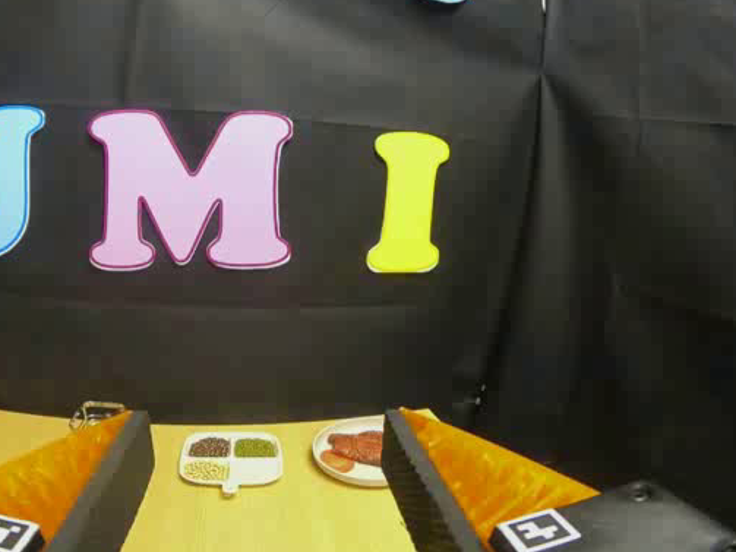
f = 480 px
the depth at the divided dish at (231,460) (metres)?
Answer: 0.683 m.
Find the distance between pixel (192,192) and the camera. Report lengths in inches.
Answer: 30.5 in.
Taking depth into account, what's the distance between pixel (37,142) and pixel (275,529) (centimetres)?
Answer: 80.9 cm.
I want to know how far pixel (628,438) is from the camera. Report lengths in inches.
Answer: 33.4 in.
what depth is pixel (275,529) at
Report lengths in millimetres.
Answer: 548 mm.
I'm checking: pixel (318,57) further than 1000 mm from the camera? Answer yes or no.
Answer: No.
